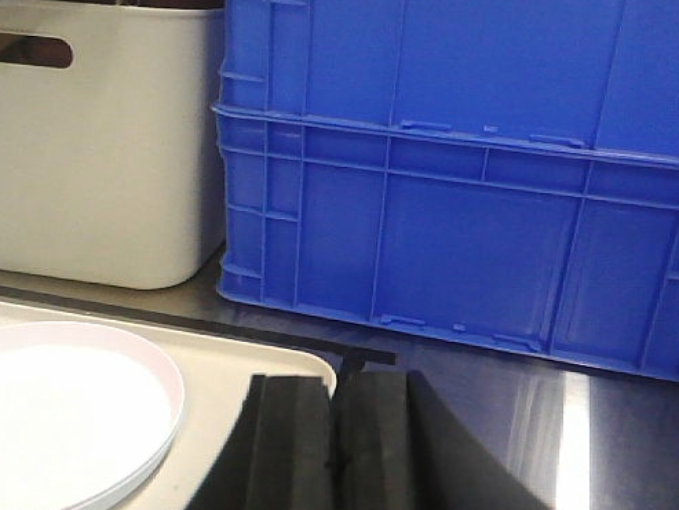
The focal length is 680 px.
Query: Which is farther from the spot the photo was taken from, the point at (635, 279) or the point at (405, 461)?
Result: The point at (635, 279), it's more distant.
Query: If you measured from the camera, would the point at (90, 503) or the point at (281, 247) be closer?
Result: The point at (90, 503) is the nearer one.
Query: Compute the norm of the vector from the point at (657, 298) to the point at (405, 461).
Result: roughly 0.457 meters
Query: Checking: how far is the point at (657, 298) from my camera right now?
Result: Close to 0.492 meters.
